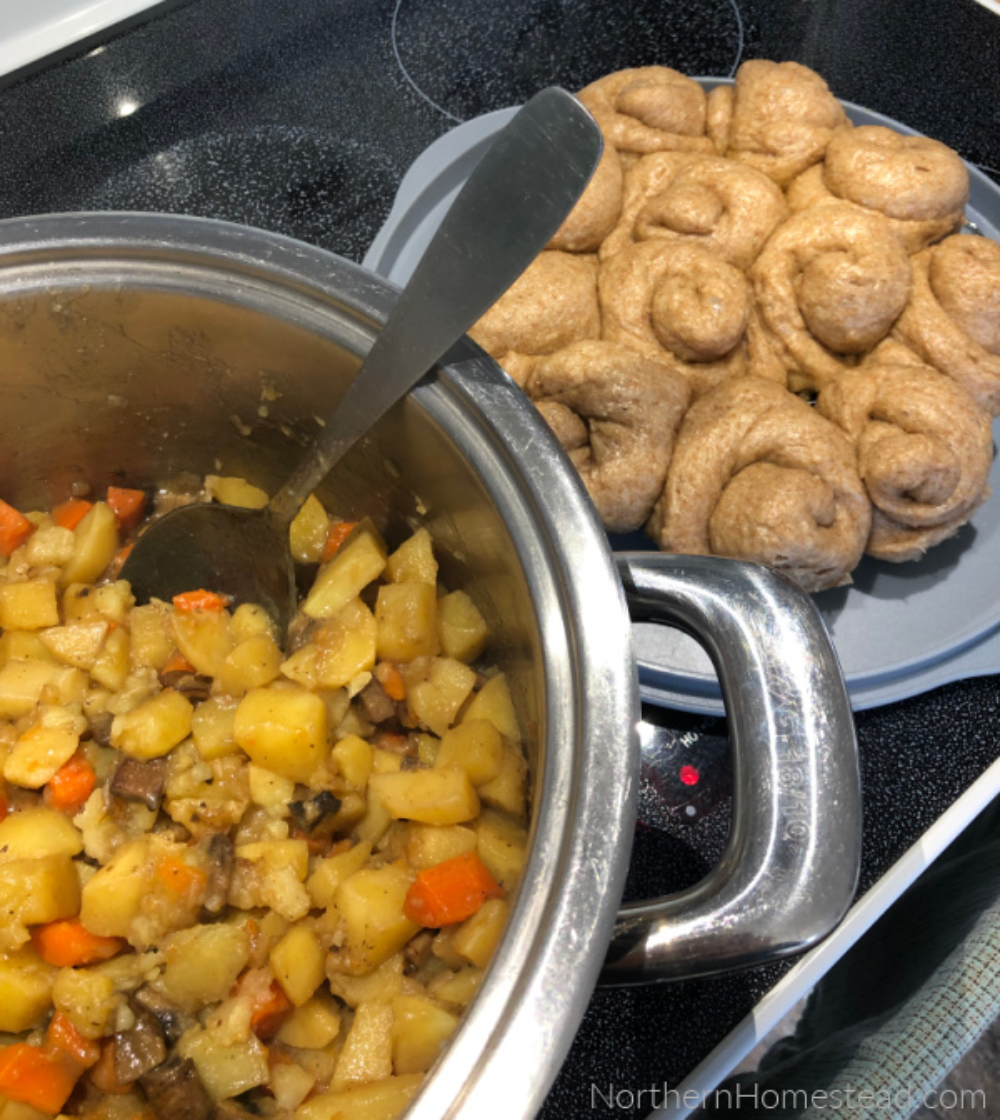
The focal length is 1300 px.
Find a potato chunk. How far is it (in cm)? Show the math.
Position in the image: (284, 730)
Opposite edges: (247, 694), (320, 765)
Size in pixels = sqrt((320 - 247)**2 + (765 - 694)**2) = 102 px
Physical size ~ 2.9 cm
Distance from the camera = focal length * physical size / size in pixels = 1300 * 2.9 / 102 = 37.0 cm
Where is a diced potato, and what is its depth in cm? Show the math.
Position in the image: (374, 915)
Opposite edges: (364, 972), (387, 864)
Size in pixels = sqrt((387 - 364)**2 + (972 - 864)**2) = 110 px
Physical size ~ 2.9 cm
Distance from the camera = focal length * physical size / size in pixels = 1300 * 2.9 / 110 = 34.3 cm
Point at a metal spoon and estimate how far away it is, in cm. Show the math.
Position in the image: (395, 359)
Opposite edges: (165, 599), (585, 114)
Size in pixels = sqrt((585 - 165)**2 + (599 - 114)**2) = 642 px
Physical size ~ 16.2 cm
Distance from the camera = focal length * physical size / size in pixels = 1300 * 16.2 / 642 = 32.8 cm
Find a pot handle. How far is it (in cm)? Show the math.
Position in the image: (770, 775)
Opposite edges: (747, 965), (757, 565)
Size in pixels = sqrt((757 - 747)**2 + (965 - 565)**2) = 400 px
Physical size ~ 9.4 cm
Distance from the camera = focal length * physical size / size in pixels = 1300 * 9.4 / 400 = 30.6 cm
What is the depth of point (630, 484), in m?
0.463
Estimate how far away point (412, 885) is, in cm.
34.8
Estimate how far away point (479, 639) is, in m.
0.382
